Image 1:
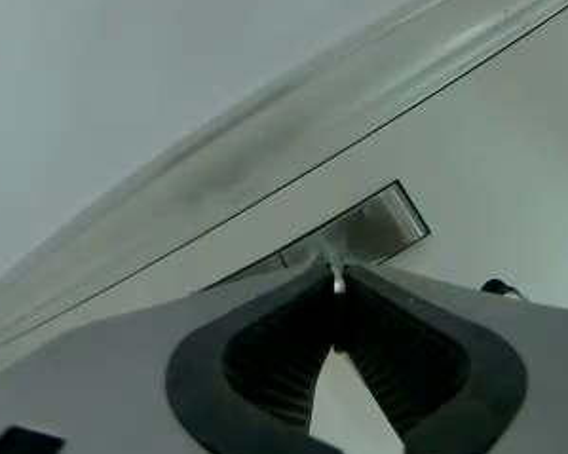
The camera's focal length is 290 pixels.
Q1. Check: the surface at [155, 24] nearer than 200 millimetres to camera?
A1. no

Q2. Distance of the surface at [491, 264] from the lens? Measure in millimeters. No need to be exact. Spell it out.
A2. two hundred seventy-eight millimetres

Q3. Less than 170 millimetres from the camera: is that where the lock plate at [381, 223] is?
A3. no

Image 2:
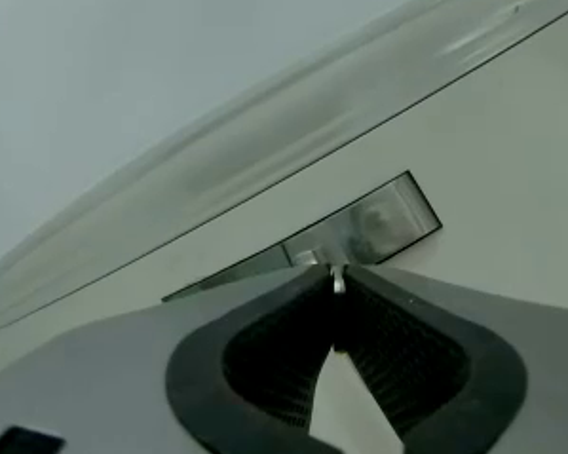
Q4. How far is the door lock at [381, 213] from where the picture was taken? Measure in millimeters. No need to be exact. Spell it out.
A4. two hundred eighty-two millimetres

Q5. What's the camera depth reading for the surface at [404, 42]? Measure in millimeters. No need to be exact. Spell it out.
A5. two hundred fifty-three millimetres

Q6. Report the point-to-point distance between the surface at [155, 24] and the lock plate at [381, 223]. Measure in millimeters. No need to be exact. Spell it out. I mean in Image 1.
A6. four hundred forty millimetres

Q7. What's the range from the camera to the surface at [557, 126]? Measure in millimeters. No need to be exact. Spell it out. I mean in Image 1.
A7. two hundred thirty-two millimetres

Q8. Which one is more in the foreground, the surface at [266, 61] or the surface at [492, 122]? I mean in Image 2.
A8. the surface at [492, 122]

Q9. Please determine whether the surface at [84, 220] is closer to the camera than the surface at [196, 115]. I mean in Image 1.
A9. no

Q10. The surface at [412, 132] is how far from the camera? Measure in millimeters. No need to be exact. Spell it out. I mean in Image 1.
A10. two hundred eighty-five millimetres

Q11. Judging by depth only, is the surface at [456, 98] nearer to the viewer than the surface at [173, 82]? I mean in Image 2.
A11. yes

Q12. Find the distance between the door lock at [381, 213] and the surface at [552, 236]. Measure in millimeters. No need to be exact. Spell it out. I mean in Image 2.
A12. one hundred eighty-eight millimetres

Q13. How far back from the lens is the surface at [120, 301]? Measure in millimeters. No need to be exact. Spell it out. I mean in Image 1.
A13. four hundred nineteen millimetres

